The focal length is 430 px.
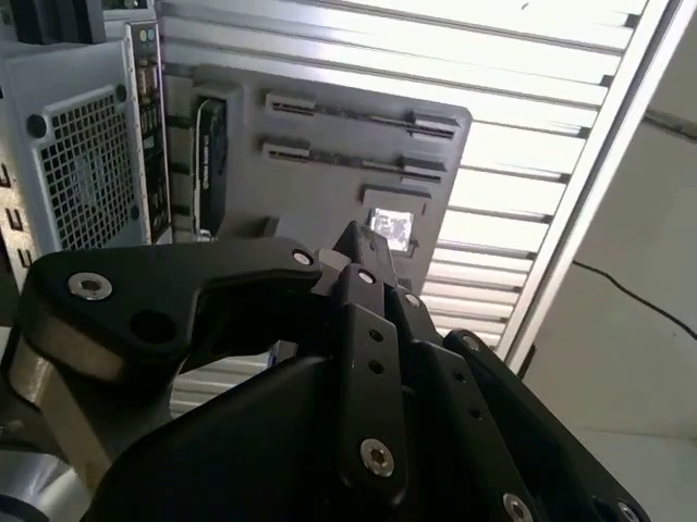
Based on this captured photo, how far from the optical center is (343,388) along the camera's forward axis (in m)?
0.073

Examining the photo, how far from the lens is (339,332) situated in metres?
0.092

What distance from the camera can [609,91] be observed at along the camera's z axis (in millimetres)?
333

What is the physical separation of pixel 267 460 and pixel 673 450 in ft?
7.801

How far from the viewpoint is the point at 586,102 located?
0.336 meters

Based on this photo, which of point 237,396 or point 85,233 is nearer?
point 237,396

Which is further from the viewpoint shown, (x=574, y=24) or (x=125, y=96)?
(x=574, y=24)

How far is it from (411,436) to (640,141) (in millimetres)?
1381

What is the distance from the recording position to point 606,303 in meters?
1.448

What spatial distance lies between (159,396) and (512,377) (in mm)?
82

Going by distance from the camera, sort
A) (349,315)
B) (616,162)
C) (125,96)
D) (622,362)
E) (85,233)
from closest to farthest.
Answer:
1. (349,315)
2. (85,233)
3. (125,96)
4. (616,162)
5. (622,362)

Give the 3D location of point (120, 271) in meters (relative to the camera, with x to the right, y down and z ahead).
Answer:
(-0.040, 0.002, 0.075)

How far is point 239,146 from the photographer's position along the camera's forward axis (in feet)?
1.136

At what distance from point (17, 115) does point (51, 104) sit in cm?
2.4

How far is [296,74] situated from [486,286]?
266 millimetres

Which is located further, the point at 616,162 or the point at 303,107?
the point at 616,162

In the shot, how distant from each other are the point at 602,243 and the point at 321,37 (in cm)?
129.6

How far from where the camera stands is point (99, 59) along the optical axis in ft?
0.772

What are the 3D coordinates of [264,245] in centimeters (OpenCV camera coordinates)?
(-2.1, -0.4, 10.7)

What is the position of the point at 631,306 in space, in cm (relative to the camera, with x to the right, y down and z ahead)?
(96.5, 15.6, 145.3)

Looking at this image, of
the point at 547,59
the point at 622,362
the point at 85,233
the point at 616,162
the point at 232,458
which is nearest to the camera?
the point at 232,458

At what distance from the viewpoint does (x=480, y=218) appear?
388 millimetres

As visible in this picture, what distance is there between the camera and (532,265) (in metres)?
0.415
